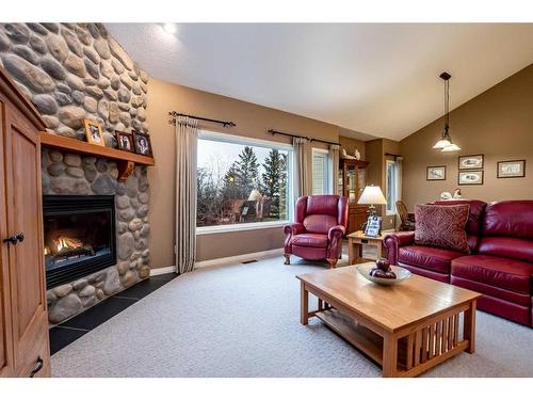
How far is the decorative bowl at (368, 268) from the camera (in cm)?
187.0
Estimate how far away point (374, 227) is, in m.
3.50
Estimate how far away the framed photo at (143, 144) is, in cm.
308.2
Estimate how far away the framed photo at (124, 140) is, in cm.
281.3
